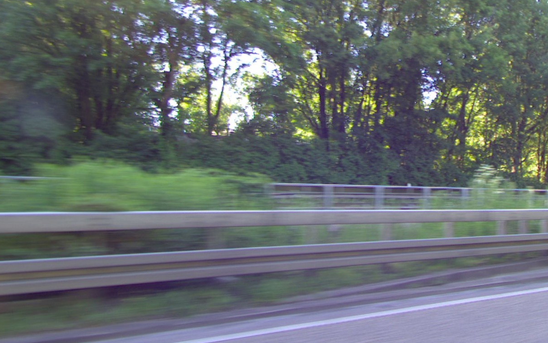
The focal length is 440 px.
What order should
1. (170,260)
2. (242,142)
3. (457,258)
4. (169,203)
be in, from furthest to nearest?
(242,142)
(457,258)
(169,203)
(170,260)

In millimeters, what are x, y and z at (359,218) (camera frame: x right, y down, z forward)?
(1238, 651, 6288)

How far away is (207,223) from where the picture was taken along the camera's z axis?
5404 mm

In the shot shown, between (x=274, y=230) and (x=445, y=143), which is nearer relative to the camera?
(x=274, y=230)

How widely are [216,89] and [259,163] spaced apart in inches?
220

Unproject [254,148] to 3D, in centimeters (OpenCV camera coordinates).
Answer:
(-97, -116, 2431)

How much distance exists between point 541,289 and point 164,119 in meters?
18.5

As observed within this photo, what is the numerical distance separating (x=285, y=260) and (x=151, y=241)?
164 cm

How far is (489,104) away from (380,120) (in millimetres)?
7791

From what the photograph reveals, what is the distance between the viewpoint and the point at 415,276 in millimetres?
6263

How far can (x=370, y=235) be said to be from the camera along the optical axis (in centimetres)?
745

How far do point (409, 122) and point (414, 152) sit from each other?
7.25ft

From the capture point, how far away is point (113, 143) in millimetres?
21456

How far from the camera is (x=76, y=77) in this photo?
80.9 feet

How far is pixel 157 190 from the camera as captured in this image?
21.0 ft

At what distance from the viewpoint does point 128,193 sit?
20.5 ft

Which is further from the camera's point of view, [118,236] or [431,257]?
[431,257]

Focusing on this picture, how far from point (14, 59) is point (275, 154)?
40.1 feet

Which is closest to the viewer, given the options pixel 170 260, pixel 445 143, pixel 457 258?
pixel 170 260

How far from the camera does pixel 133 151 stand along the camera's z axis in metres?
21.8

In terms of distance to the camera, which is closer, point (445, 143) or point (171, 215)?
point (171, 215)

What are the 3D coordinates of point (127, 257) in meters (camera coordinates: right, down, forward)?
(-1.51, 0.86, 4.86)

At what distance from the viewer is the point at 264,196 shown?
8.52m
